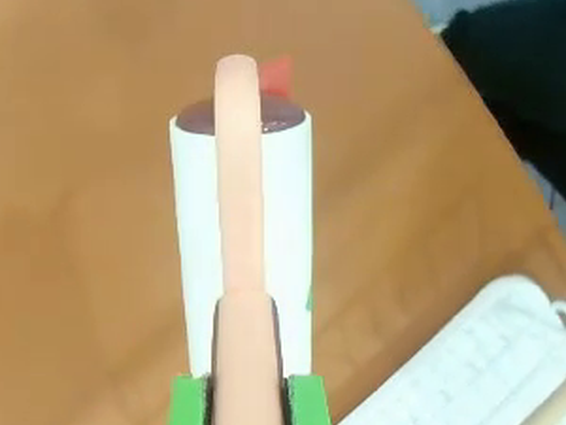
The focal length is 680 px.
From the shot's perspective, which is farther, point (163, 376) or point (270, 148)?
point (163, 376)

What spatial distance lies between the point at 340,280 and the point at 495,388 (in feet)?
0.479

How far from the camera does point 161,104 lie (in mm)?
365

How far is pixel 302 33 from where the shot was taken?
379mm

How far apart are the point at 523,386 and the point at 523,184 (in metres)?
0.145

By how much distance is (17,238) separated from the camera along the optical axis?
0.355m

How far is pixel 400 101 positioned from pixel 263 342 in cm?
28.0

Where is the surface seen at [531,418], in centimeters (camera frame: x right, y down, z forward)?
(12.2, 9.9, 30.9)

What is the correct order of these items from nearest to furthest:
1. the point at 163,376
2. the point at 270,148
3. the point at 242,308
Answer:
the point at 242,308
the point at 270,148
the point at 163,376

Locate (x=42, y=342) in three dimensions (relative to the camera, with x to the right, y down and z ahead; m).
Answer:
(-0.137, 0.074, 0.368)

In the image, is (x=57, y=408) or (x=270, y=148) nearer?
(x=270, y=148)

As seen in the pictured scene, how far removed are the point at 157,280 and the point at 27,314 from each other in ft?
0.253

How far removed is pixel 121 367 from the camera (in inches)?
15.09

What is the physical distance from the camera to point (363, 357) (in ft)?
1.390

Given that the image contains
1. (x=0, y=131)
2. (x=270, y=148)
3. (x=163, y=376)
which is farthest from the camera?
(x=163, y=376)

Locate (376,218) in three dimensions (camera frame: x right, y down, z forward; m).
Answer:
(0.056, 0.003, 0.410)

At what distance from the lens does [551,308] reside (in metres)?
0.451

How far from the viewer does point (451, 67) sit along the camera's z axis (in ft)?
1.339

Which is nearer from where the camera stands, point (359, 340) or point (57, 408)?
point (57, 408)

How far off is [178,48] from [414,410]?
0.895 feet

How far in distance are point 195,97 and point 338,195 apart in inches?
4.00

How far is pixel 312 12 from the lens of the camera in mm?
379

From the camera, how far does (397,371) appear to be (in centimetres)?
42.5
